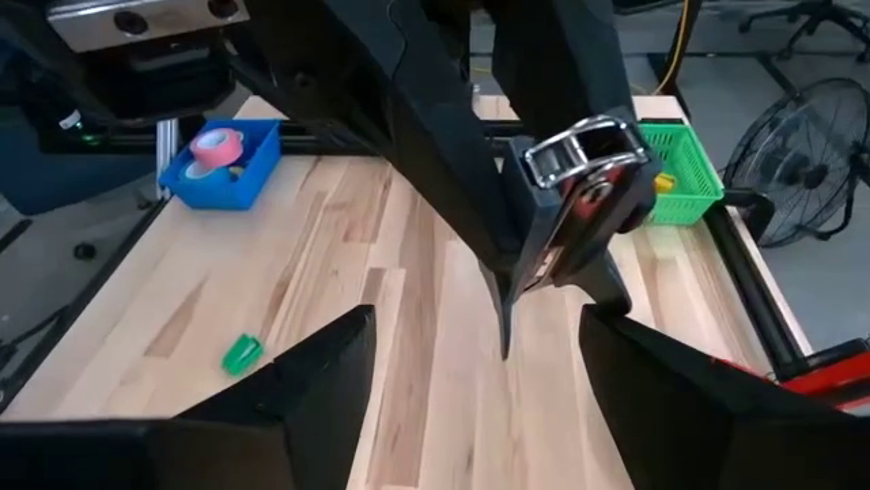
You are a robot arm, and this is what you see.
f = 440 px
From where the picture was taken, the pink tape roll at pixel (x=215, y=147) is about 576 millimetres away.
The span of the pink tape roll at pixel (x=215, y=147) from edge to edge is 59 millimetres.
